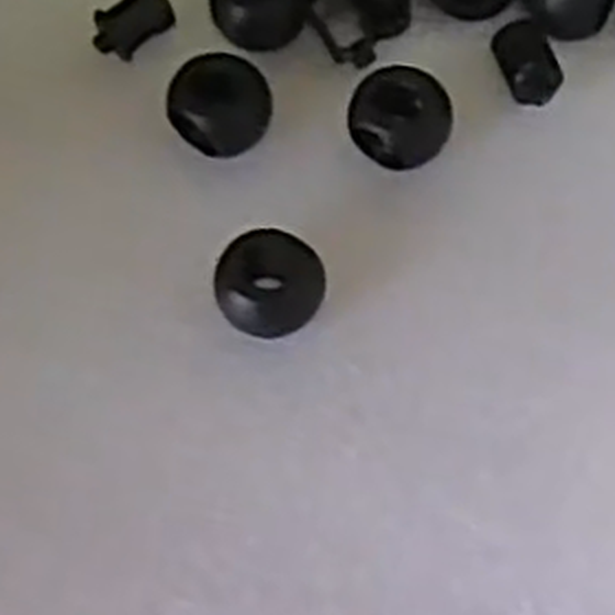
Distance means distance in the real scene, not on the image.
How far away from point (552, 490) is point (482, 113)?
78 millimetres

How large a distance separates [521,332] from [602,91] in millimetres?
53

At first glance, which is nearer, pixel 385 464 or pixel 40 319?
pixel 385 464

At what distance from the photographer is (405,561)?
0.724 feet

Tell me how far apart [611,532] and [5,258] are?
130 millimetres

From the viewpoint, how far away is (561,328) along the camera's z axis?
0.239 metres

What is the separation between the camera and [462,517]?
8.80 inches

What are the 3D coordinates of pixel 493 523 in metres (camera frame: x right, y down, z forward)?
(0.031, 0.037, 0.222)

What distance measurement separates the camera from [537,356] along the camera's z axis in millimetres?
237

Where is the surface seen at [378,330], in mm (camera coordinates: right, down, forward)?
(13, 4, 242)

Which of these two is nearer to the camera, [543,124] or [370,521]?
[370,521]

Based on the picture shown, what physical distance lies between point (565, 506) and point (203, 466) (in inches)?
2.52

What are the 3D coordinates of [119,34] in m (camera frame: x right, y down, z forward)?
(-0.038, -0.056, 0.278)

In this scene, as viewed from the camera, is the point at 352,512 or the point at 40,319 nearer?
the point at 352,512

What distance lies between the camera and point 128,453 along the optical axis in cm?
24.3

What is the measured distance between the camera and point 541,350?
237 mm

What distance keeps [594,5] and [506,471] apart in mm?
96

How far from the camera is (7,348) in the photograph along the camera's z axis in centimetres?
25.6

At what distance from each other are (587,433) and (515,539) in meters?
0.023

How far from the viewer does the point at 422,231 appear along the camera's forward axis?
0.826ft

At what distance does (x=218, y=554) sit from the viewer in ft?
0.746
